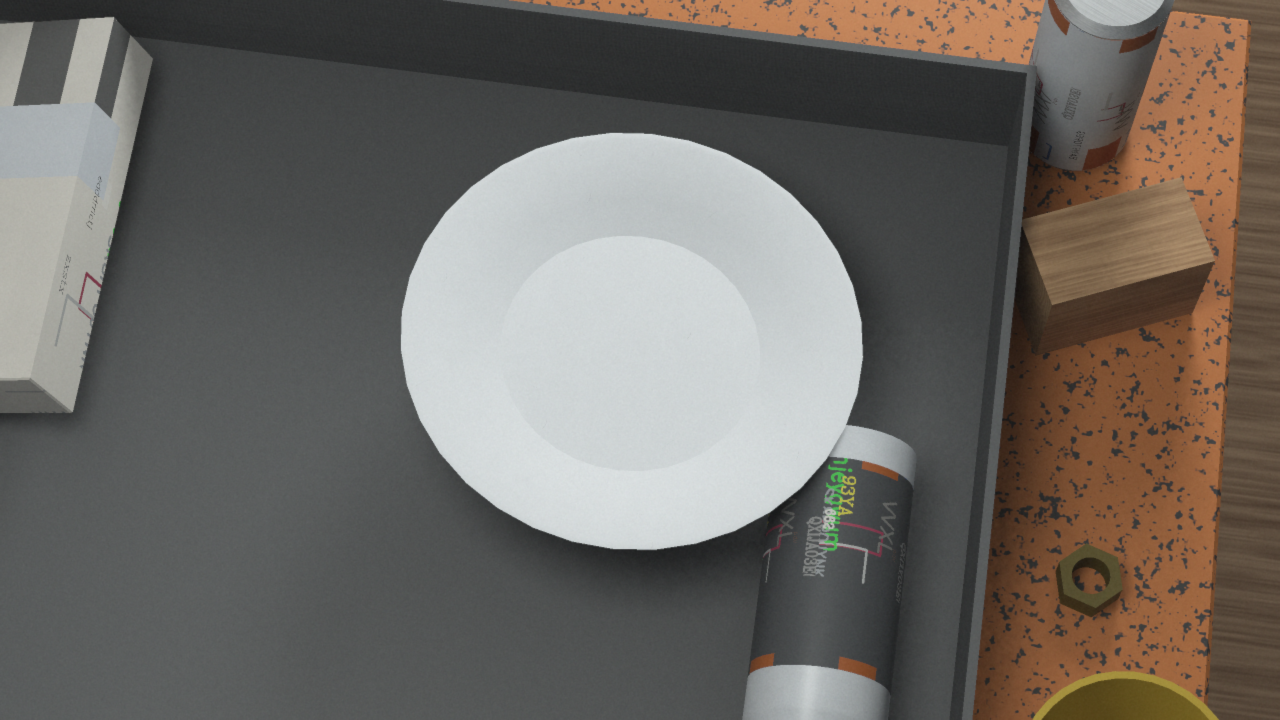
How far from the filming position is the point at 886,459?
129.1 cm

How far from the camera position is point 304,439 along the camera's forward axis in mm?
1353

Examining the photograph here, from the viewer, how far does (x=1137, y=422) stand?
53.59 inches

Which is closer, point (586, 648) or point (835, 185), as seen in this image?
point (586, 648)

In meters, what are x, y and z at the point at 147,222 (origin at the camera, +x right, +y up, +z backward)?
(-0.226, 0.063, -1.393)

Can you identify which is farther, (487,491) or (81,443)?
(81,443)

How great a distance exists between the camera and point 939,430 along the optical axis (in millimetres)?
1356

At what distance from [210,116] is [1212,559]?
0.500 meters

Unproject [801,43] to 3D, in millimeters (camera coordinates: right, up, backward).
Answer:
(72, 140, -1350)

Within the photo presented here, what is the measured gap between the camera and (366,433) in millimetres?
1354

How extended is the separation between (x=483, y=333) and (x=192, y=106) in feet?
0.670

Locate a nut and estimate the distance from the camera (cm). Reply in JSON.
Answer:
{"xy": [1096, 563], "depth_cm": 132.7}

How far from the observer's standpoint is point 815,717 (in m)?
1.244

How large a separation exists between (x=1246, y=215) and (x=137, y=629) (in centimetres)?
131.2

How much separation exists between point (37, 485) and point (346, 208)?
0.620ft

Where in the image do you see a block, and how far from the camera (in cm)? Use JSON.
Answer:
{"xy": [1110, 266], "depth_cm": 132.8}

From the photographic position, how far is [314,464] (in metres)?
1.348

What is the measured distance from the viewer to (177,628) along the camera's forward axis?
131.8 cm
